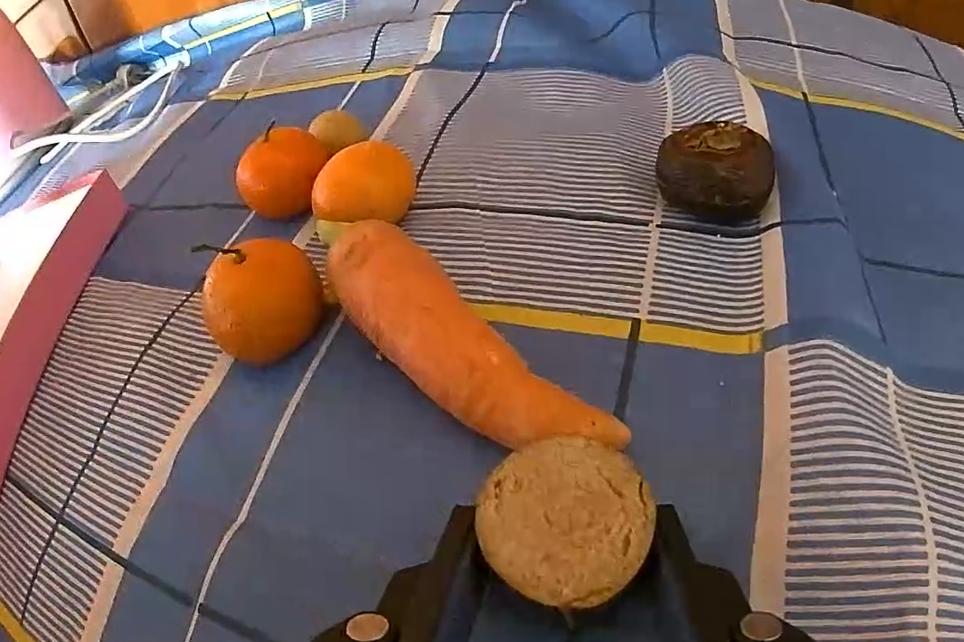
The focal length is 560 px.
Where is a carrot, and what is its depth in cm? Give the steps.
Location: (384, 278)
Edge pixels: (430, 399), (492, 329)
Size in the image = √((492 − 430)² + (399 − 329)²) = 94 px
True size ≈ 2.4 cm
Distance from the camera = focal length × true size / size in the image = 560 × 2.4 / 94 = 14.3 cm
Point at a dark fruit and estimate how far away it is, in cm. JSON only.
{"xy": [711, 168], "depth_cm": 17.0}
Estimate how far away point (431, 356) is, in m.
0.14
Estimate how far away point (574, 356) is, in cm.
15.5
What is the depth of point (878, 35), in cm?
25.3
